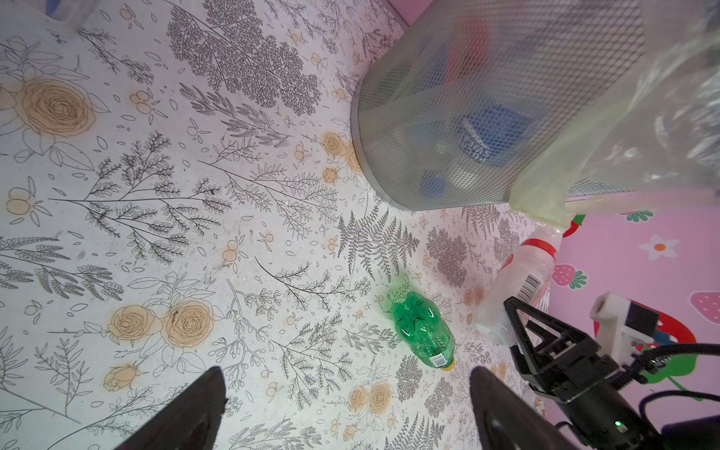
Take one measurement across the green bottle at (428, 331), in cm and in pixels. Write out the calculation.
Actual size ≈ 5.4 cm
Edges: (410, 347), (443, 319)
Size in pixels = √((443 − 410)² + (347 − 319)²) = 43 px
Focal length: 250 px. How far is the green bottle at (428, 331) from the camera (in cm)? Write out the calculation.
Distance from the camera = focal length × actual size ÷ size in pixels = 250 × 5.4 ÷ 43 = 31.4 cm
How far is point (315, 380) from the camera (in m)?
0.299
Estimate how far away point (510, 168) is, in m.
0.217
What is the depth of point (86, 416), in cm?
19.0
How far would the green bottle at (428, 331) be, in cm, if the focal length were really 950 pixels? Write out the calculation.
Distance from the camera = focal length × actual size ÷ size in pixels = 950 × 5.4 ÷ 43 = 119.3 cm
